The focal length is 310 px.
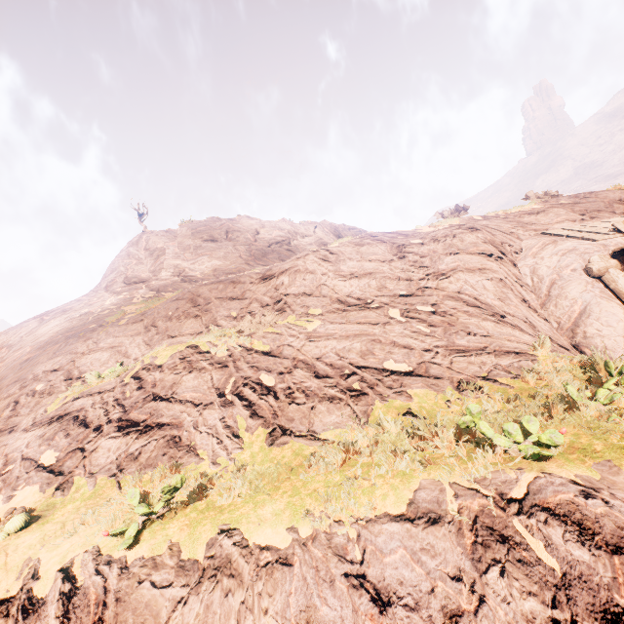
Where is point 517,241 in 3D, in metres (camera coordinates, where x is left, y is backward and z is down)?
(-6.51, -9.90, -2.24)

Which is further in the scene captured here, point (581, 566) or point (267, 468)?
point (267, 468)

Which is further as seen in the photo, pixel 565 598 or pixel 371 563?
pixel 371 563

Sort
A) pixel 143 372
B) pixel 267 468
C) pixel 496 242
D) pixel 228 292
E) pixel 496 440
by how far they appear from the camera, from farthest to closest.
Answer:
pixel 228 292 > pixel 496 242 > pixel 143 372 > pixel 267 468 > pixel 496 440

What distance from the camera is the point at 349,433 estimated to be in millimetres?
4715

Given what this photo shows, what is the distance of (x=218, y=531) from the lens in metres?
3.09

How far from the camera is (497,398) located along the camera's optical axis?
4.68 metres

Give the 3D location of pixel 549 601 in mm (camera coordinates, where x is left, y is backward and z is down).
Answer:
(-1614, -2121, 1965)

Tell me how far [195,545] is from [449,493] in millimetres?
2479

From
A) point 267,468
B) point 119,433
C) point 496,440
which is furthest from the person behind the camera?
point 119,433

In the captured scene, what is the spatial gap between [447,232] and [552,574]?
9.91m

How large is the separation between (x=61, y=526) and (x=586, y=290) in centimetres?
1099

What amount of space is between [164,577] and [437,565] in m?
2.40

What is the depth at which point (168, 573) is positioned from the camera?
2.86 m

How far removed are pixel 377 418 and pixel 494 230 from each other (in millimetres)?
8486

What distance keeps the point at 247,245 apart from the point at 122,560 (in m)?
31.2

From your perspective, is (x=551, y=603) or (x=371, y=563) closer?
(x=551, y=603)

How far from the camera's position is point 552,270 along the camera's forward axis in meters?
8.23

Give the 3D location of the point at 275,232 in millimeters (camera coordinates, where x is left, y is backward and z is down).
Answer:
(4244, -36219, -9224)

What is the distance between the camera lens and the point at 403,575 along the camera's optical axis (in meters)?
2.50

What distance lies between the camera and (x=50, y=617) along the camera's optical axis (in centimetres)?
286

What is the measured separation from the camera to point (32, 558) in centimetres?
351

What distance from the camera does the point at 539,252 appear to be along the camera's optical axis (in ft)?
29.3
